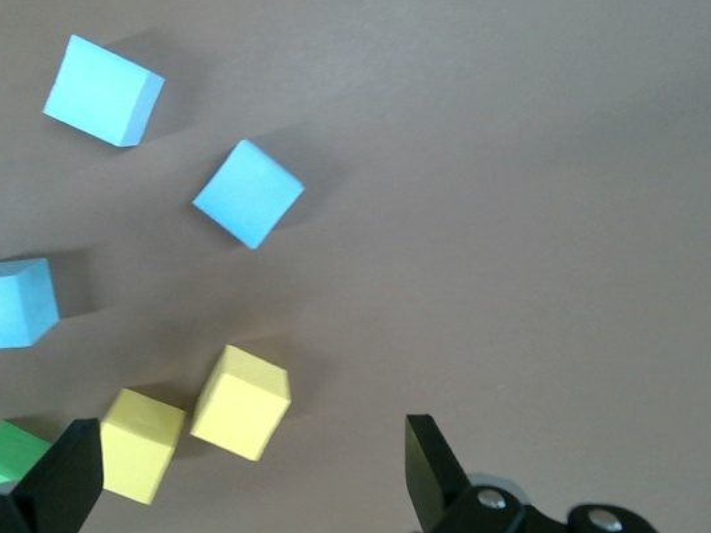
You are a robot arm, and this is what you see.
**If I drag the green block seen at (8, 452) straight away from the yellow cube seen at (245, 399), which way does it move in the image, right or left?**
Left

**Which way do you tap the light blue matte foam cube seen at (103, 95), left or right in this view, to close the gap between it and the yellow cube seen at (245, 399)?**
Right

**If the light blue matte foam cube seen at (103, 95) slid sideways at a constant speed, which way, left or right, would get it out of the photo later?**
Right

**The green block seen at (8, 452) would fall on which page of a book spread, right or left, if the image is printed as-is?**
Left

